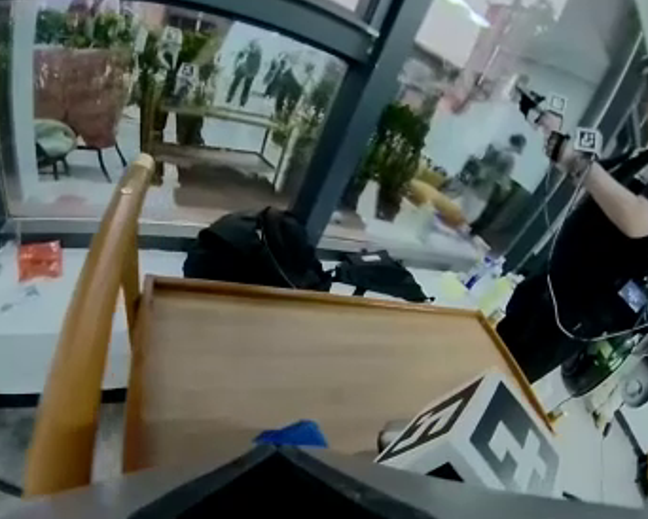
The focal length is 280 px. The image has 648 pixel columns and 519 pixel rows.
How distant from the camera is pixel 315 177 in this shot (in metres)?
0.82

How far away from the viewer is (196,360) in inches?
9.97

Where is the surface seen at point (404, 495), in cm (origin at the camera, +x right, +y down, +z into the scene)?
(2.5, 6.4, 6.3)

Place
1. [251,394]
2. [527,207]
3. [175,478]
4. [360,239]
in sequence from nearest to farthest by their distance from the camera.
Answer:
[175,478], [251,394], [360,239], [527,207]

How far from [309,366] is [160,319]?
178mm

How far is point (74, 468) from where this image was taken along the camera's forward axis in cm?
6.2

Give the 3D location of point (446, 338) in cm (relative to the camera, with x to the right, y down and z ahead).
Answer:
(21.6, 13.1, 48.0)

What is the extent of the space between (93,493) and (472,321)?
646mm

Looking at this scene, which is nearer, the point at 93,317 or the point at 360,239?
the point at 93,317

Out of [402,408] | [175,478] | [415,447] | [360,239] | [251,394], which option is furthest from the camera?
[360,239]

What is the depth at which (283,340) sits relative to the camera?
325mm

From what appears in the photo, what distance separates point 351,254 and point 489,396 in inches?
37.71

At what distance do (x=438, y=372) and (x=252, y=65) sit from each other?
2.619 feet

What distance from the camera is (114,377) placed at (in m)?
0.57

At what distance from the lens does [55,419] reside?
69 millimetres

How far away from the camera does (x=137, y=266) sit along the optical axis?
0.24 m

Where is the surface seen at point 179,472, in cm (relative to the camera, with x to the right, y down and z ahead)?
(-4.3, 6.5, 6.4)

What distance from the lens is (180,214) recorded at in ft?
2.74

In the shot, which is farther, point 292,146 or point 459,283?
point 459,283

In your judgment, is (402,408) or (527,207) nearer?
(402,408)

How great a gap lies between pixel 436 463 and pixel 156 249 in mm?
813

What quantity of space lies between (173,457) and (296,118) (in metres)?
0.85

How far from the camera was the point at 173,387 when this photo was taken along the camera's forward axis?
0.22m
